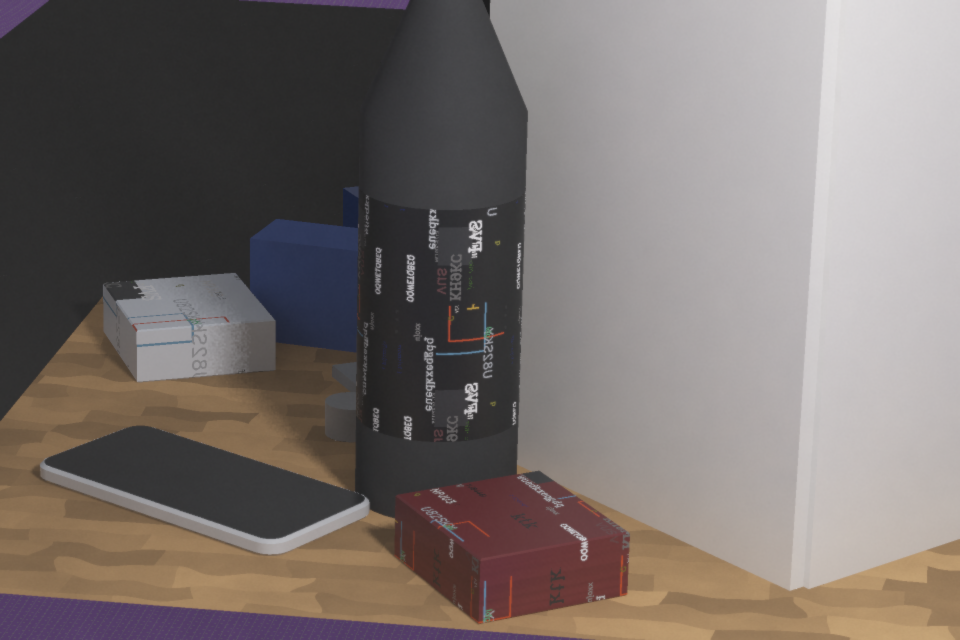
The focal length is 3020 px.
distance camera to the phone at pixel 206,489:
4.6 ft
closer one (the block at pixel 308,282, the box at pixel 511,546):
the box
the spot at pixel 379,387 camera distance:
4.5 ft
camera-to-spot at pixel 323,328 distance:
5.3 ft
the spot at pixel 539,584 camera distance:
4.2 ft
